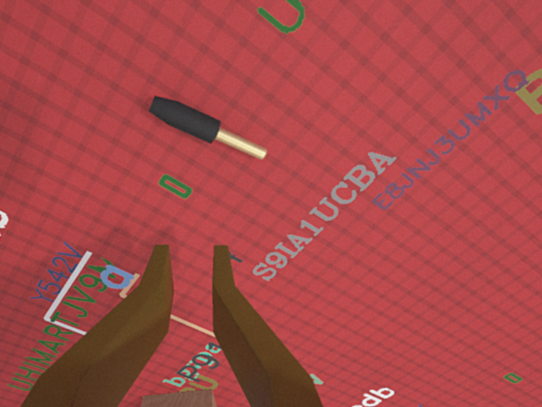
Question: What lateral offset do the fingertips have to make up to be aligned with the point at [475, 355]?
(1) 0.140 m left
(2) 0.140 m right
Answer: 2

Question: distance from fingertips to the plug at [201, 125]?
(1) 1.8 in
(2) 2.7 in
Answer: 1

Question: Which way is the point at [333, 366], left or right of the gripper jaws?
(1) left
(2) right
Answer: 2

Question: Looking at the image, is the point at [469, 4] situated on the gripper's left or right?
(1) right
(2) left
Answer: 1

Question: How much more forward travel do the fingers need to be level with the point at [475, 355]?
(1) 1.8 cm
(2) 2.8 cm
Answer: 2

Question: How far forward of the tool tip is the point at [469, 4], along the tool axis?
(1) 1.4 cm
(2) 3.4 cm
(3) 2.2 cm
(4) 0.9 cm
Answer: 2

